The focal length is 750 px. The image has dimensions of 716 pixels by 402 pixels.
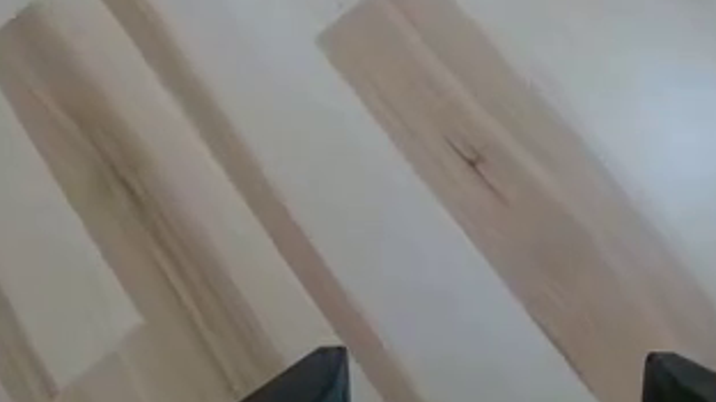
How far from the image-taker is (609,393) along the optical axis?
17.7cm

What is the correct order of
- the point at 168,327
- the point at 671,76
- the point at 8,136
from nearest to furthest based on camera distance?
the point at 671,76, the point at 168,327, the point at 8,136

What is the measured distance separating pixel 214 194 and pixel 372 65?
5.8 centimetres

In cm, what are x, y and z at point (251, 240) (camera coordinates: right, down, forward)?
(-2.9, 1.1, 21.3)

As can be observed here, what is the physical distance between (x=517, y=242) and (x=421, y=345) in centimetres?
3.7

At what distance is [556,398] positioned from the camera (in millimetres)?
181

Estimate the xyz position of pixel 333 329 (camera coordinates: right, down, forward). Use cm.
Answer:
(-0.6, 3.5, 20.1)

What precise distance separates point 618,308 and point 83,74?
0.174 meters

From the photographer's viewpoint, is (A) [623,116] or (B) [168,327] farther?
(B) [168,327]

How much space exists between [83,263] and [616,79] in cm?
16.1

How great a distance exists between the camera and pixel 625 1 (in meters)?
0.198

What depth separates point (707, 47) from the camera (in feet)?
0.620

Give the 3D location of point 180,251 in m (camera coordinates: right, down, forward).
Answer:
(-0.050, 0.015, 0.219)

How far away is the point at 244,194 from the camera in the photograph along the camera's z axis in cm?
21.7

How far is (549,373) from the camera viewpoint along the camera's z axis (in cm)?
18.2

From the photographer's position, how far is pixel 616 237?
0.608ft

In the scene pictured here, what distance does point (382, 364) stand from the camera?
7.68 inches

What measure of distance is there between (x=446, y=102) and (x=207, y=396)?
10.5 cm

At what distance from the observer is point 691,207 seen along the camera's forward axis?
182mm

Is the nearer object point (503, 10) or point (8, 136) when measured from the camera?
point (503, 10)

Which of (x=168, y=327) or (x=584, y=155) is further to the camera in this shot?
(x=168, y=327)

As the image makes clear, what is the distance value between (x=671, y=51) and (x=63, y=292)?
0.185m

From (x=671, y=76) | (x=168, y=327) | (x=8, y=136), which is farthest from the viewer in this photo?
(x=8, y=136)
